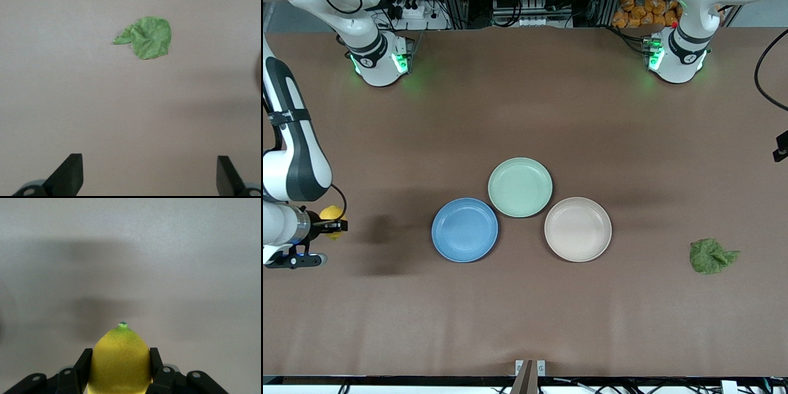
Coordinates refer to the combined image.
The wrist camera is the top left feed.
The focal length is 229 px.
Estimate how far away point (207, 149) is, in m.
0.613
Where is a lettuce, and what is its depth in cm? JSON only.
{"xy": [149, 37], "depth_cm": 56.0}
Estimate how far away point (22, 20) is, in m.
0.556
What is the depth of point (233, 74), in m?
0.590
